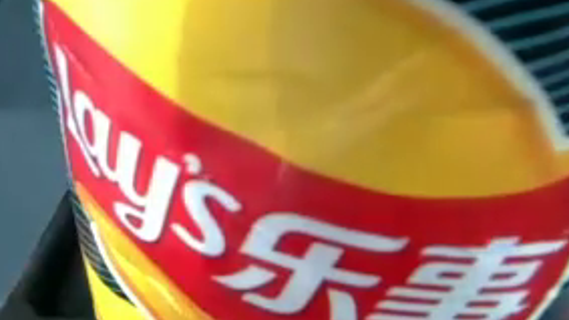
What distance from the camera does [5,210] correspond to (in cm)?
33.3

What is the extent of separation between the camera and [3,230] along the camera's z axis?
326 mm

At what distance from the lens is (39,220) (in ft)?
1.084

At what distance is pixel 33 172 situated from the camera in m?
0.347
